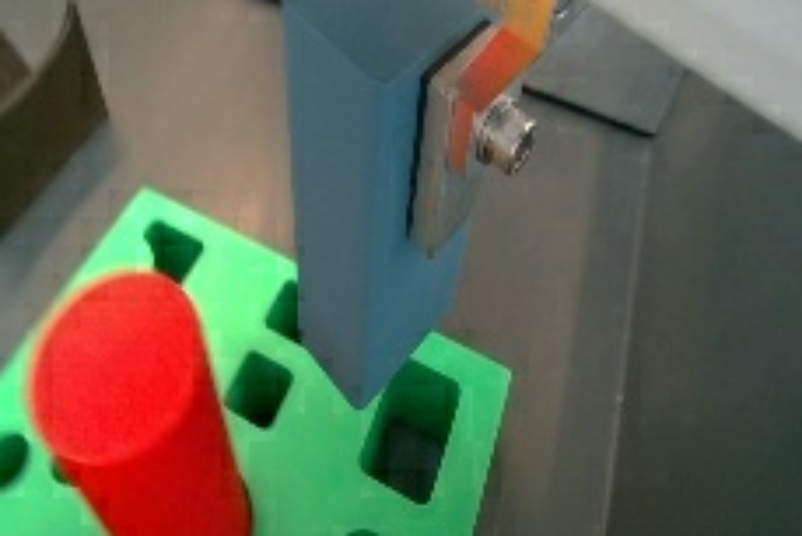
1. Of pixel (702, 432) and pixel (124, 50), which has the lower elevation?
It's pixel (124, 50).
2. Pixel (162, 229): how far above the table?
Its height is 1.7 inches.
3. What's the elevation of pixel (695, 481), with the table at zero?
It's 2.1 inches up.
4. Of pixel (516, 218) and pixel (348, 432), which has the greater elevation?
Pixel (348, 432) is higher.
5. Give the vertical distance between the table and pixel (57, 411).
It's 5.9 inches up.
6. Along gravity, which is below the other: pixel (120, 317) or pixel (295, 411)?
It's pixel (295, 411).
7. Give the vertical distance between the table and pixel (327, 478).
It's 1.9 inches up.
